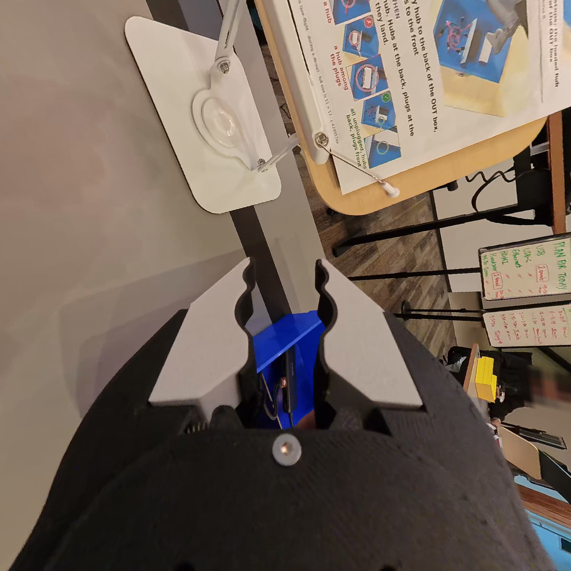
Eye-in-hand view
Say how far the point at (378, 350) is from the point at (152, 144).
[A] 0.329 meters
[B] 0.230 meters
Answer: A
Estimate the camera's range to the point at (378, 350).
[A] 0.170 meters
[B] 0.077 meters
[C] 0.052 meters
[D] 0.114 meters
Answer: B
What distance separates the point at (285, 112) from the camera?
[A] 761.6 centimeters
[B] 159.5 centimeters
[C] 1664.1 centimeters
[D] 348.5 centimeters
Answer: B
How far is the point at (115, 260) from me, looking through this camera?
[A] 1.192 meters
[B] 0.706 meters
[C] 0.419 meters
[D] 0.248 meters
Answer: D
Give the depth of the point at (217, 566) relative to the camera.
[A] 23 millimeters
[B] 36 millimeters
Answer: B
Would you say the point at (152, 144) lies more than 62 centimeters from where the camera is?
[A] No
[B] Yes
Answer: A
